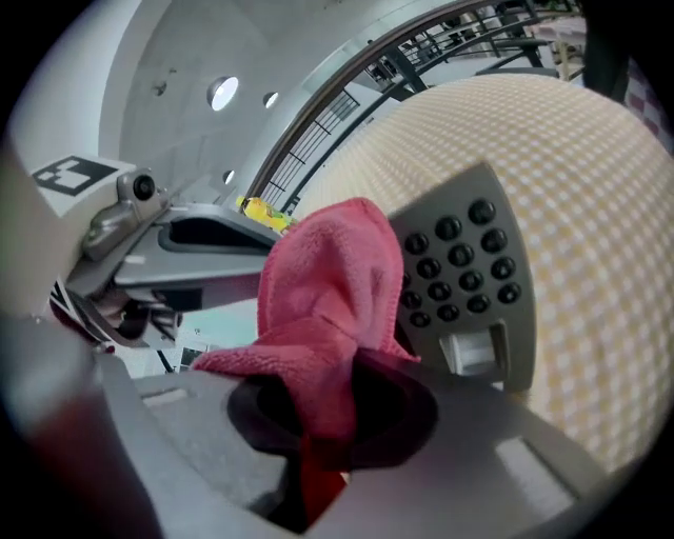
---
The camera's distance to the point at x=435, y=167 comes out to 0.21 meters.
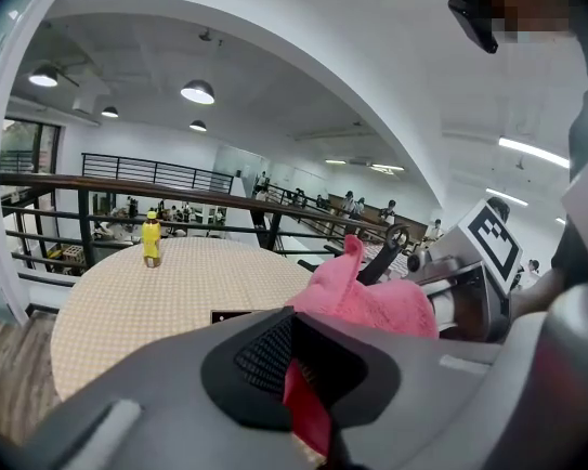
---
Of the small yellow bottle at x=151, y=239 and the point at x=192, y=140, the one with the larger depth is the point at x=192, y=140.
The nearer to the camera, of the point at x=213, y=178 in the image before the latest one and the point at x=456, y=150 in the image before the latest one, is the point at x=456, y=150 in the image before the latest one.
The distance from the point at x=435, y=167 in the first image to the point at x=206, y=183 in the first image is 6.51 meters.
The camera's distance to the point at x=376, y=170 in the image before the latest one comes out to 0.35 meters.
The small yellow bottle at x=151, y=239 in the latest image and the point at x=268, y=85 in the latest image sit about 5.64 meters from each other.
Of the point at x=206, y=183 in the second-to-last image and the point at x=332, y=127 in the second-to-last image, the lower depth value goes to the point at x=206, y=183 in the second-to-last image.
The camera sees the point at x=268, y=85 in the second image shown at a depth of 3.85 meters.
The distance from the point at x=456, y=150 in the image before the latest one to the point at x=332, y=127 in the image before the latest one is 7.83 meters.
